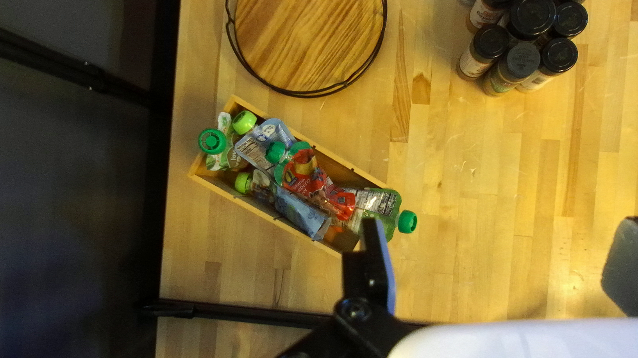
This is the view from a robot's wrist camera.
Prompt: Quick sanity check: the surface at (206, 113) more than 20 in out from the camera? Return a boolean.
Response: true

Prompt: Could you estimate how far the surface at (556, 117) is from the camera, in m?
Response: 0.614 m

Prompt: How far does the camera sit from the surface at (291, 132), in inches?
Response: 22.3 in

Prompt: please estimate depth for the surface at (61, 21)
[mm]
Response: 679 mm

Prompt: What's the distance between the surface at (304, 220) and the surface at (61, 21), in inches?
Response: 20.2 in

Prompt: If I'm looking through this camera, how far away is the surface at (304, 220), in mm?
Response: 567 mm

